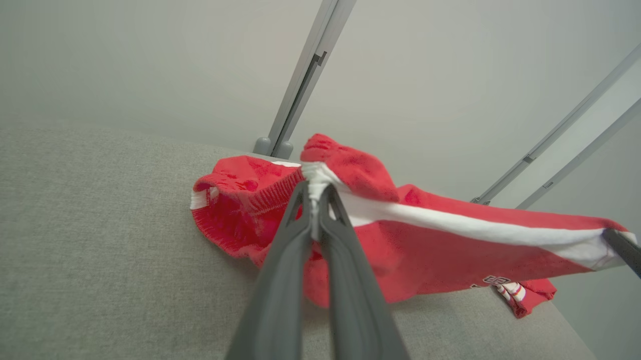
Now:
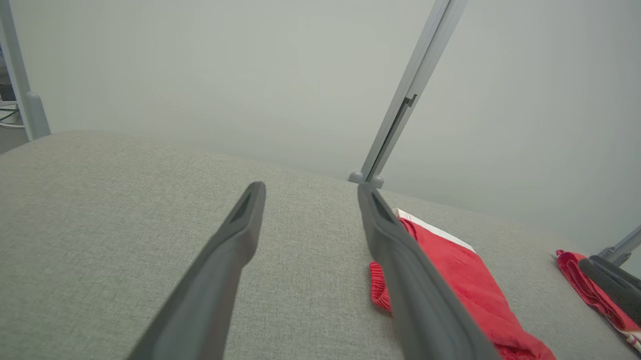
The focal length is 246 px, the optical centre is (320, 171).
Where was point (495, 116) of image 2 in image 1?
[400, 82]
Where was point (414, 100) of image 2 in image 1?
[324, 59]
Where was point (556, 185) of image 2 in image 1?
[443, 149]
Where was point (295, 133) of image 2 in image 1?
[180, 89]
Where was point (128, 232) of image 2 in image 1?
out of view
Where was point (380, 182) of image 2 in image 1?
[290, 148]
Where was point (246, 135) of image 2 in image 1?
[107, 90]
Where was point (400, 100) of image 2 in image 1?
[308, 58]
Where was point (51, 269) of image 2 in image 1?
out of view
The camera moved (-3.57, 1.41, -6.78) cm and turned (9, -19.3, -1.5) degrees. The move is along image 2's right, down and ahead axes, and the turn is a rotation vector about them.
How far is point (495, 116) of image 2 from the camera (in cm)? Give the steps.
In image 1: (400, 82)
Lens distortion: small
Corrected for the turn = (400, 82) rotated by (-9, 19.3, 1.5) degrees = (503, 115)
Parallax in x = 503 - 495 = 8 px, too small to triangulate
Depth: about 66.0 cm
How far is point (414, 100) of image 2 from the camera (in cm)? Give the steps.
In image 1: (324, 59)
Lens distortion: small
Corrected for the turn = (324, 59) rotated by (-9, 19.3, 1.5) degrees = (411, 99)
Parallax in x = 411 - 414 = -3 px, too small to triangulate
Depth: about 64.3 cm
